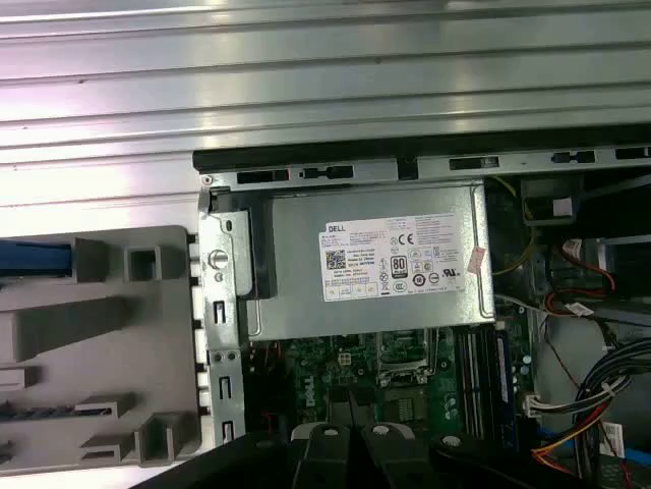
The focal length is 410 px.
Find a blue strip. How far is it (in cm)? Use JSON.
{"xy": [36, 257], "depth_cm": 29.0}
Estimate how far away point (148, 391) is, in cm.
36.2
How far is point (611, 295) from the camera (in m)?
0.297
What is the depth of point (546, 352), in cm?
37.0
